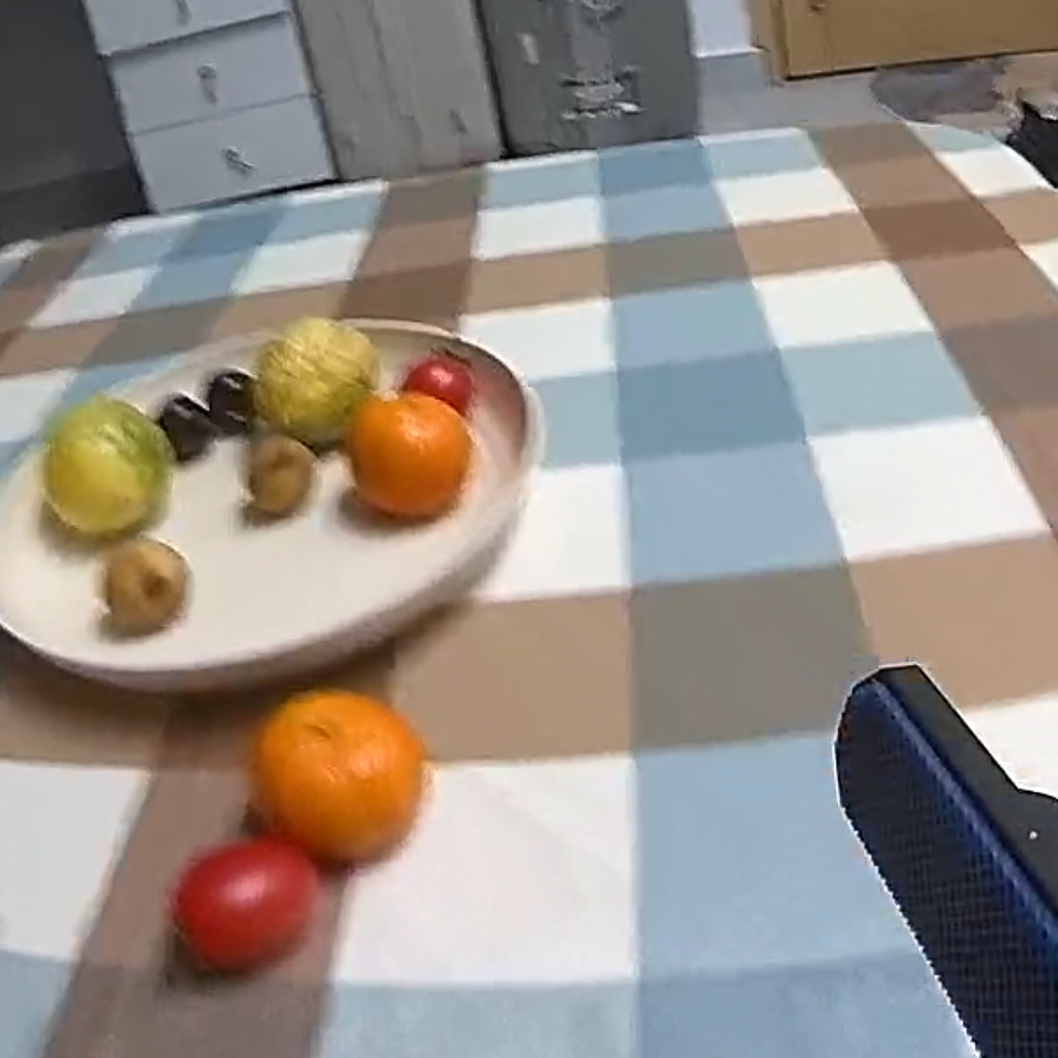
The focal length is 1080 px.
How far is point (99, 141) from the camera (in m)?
2.356
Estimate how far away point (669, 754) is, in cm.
24.7
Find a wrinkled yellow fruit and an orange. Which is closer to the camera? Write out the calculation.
Wrinkled yellow fruit: at (319, 374), depth ≈ 38.3 cm
Orange: at (338, 771), depth ≈ 22.9 cm
Comparison: 22.9 < 38.3
Closer to the camera: orange
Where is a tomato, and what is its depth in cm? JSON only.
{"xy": [240, 905], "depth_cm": 20.9}
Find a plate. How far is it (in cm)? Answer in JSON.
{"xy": [289, 595], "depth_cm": 33.3}
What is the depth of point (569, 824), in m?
0.236
